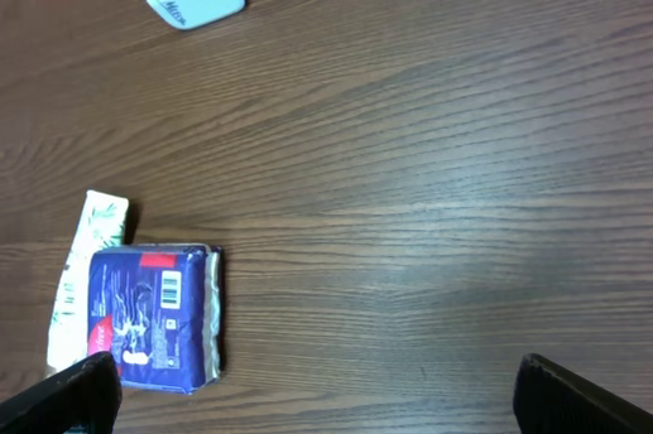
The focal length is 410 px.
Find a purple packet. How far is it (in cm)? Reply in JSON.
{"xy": [154, 285], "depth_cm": 37.2}
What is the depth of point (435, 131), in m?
0.35
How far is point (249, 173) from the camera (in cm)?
40.8
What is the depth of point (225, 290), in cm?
41.1
